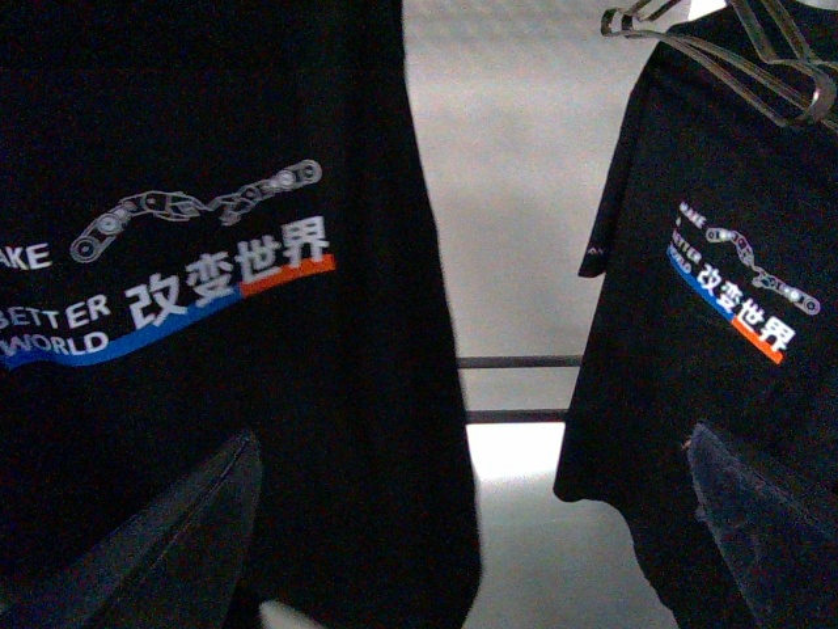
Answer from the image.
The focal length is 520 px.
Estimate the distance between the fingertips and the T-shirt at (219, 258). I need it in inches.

I'd put it at 10.5in.

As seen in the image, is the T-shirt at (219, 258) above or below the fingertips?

The T-shirt at (219, 258) appears above the fingertips in the image.

